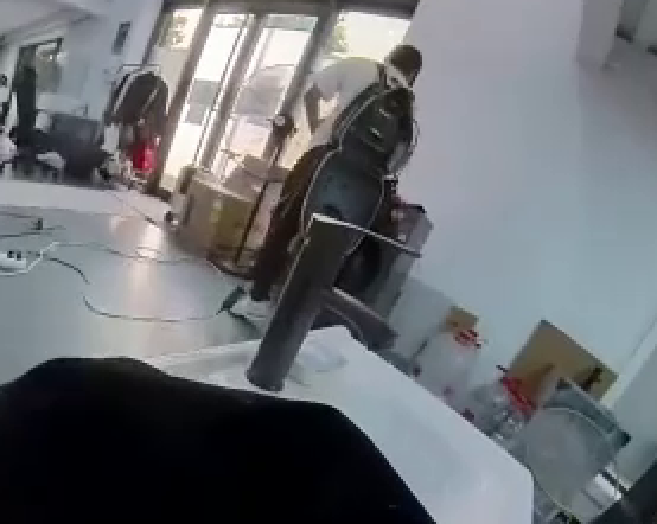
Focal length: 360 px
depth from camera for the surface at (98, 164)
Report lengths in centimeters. about 427.4 cm
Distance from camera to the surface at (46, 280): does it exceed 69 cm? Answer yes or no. yes
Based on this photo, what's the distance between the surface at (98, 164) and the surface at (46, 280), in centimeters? about 374.5 cm
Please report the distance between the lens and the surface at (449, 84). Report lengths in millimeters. about 2716 mm
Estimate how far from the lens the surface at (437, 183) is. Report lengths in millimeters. about 2696 mm
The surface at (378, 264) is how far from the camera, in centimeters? about 211.2 cm
